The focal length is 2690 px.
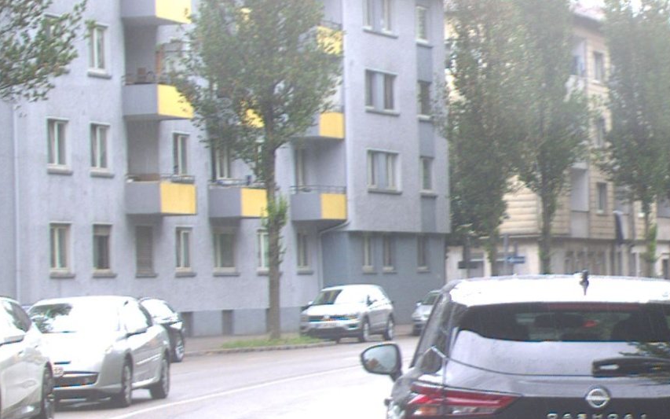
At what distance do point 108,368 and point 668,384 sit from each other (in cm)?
2364

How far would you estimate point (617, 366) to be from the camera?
10.9 meters

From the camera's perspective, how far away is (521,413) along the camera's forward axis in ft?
36.2

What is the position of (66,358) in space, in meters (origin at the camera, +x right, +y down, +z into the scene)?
(-2.96, 1.63, 29.91)

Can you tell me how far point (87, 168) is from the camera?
71.9 metres

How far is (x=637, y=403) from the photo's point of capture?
1095 centimetres

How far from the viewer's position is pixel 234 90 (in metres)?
70.4

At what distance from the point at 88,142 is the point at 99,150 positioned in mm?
366

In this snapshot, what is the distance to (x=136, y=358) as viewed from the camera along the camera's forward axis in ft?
113

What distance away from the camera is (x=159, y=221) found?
75.6m

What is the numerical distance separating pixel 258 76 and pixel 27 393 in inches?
1665

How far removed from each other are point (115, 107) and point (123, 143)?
1251mm

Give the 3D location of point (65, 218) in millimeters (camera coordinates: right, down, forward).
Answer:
(-6970, 245, 70111)

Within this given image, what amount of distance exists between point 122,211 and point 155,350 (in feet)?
127

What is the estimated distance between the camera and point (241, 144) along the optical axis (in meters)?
70.3

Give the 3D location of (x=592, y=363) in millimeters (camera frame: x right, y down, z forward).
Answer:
(1061, 629, 11048)

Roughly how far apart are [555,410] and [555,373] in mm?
158

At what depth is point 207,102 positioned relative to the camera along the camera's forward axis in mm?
76809
